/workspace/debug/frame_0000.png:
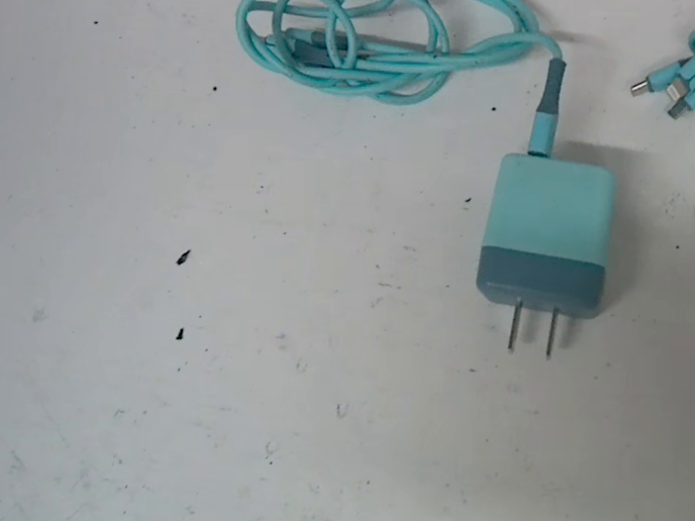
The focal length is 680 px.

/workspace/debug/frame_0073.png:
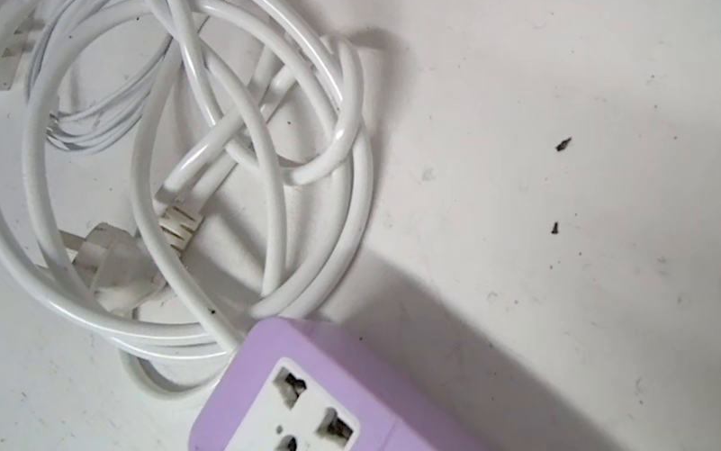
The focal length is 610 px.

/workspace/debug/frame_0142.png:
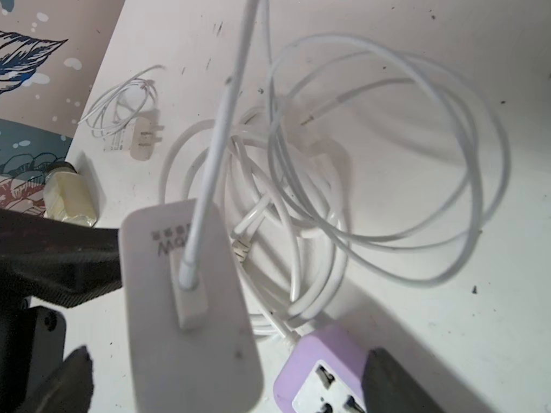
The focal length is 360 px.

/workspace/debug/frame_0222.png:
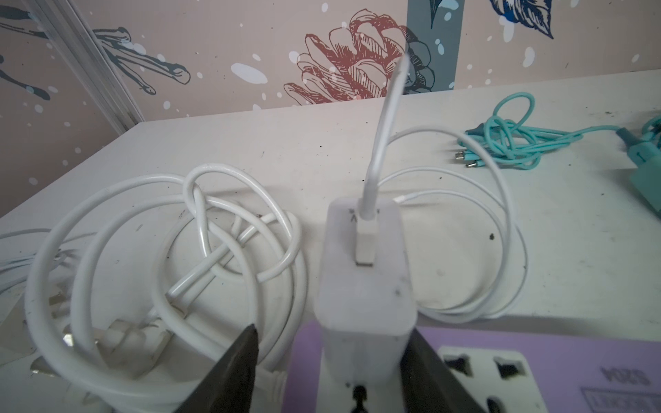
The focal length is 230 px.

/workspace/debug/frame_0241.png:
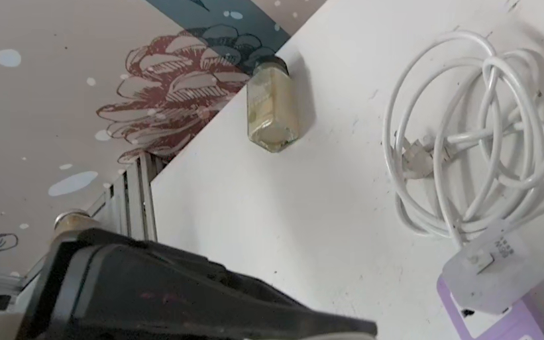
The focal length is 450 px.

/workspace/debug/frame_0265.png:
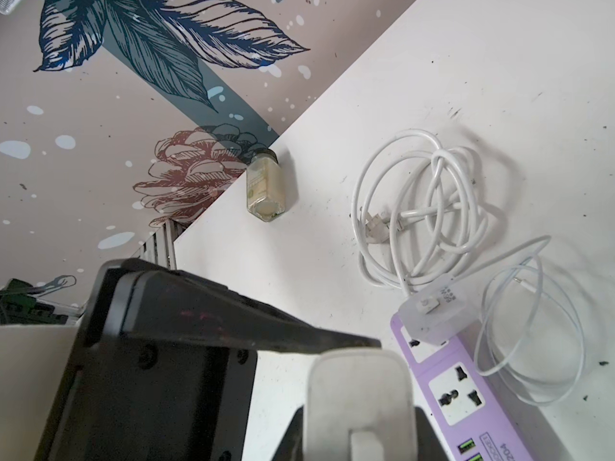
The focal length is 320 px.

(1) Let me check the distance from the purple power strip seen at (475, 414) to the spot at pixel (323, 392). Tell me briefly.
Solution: 21.6 cm or so.
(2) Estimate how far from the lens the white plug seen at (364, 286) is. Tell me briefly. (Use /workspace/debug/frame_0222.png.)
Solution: 6.7 cm, roughly.
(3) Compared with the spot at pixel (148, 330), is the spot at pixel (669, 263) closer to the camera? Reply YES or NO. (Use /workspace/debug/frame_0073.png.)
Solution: YES
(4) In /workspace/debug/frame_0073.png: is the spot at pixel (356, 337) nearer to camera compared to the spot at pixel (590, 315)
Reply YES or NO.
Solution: NO
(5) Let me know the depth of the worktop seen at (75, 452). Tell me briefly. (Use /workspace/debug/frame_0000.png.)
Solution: 26.9 cm from the camera.
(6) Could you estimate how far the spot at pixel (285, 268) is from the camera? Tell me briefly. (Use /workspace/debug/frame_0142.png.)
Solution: It's about 28.8 cm away.
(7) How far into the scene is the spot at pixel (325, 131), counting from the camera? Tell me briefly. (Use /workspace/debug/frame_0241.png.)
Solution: I'd estimate 49.8 cm.
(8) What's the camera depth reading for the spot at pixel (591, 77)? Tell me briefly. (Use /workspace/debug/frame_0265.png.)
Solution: Around 29.4 cm.
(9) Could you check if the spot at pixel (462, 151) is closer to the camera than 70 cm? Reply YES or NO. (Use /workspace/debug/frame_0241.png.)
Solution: YES
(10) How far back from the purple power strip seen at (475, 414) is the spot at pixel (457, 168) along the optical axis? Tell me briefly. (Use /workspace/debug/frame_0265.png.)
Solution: Around 6.0 cm deeper.
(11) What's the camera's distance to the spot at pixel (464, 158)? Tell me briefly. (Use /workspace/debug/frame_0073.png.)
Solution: About 21.7 cm.
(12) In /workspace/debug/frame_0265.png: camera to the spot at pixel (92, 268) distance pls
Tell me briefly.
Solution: I'd estimate 73.3 cm.
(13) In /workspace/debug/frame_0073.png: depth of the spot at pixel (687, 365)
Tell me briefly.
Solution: It's 15.7 cm away.
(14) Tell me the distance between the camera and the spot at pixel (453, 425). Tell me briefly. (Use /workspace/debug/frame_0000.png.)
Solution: Roughly 23.0 cm from the viewpoint.
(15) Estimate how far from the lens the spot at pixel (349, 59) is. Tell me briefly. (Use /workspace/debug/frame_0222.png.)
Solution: It's roughly 40.5 cm from the lens.
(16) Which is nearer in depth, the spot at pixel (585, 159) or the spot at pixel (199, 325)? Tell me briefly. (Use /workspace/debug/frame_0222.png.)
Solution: The spot at pixel (199, 325) is closer to the camera.
